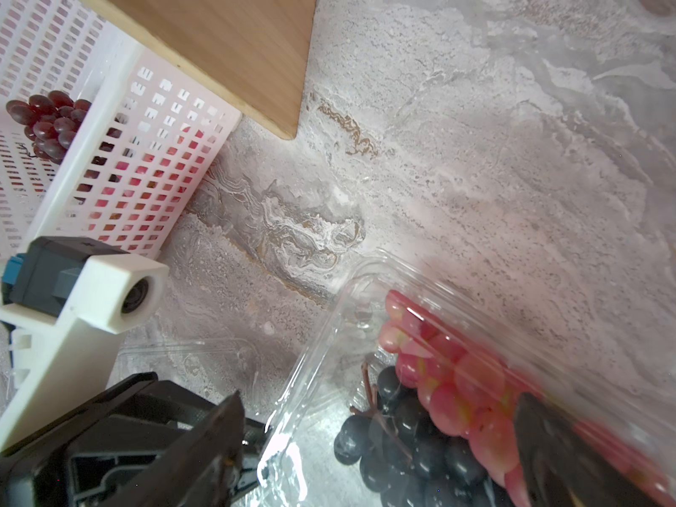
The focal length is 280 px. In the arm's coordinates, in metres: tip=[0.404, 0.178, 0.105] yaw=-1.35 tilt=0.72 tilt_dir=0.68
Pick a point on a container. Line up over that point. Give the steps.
Container: at (623, 434)
Where the gripper would land: (429, 359)
Gap right in the image ≈ 0.096 m
Gap up in the image ≈ -0.026 m
Image right, in the arm's axes = (cos(yaw), sin(yaw)) = (cos(-1.35), sin(-1.35)) = (0.219, -0.976)
Image up, in the arm's axes = (-sin(yaw), cos(yaw)) = (0.976, 0.219)
Move = gap right × image right + gap up × image up = 0.096 × (0.219, -0.976) + (-0.026) × (0.976, 0.219) = (-0.004, -0.099) m
Goal = tip + move = (0.404, 0.178) + (-0.004, -0.099) = (0.400, 0.079) m
Length of the move = √((-0.004)² + (-0.099)²) = 0.099 m
Lined up to begin with (within 0.02 m)? 0.099 ≥ 0.02, so no
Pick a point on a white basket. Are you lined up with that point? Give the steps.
White basket: at (116, 196)
Where the gripper would land: (429, 359)
Gap right in the image ≈ -0.216 m
Gap up in the image ≈ 0.104 m
Image right, in the arm's axes = (cos(yaw), sin(yaw)) = (cos(-1.35), sin(-1.35)) = (0.219, -0.976)
Image up, in the arm's axes = (-sin(yaw), cos(yaw)) = (0.976, 0.219)
Move = gap right × image right + gap up × image up = -0.216 × (0.219, -0.976) + 0.104 × (0.976, 0.219) = (0.054, 0.234) m
Goal = tip + move = (0.404, 0.178) + (0.054, 0.234) = (0.458, 0.412) m
Length of the move = √(0.054² + 0.234²) = 0.240 m
Lined up (within 0.02 m)? 0.240 ≥ 0.02, so no
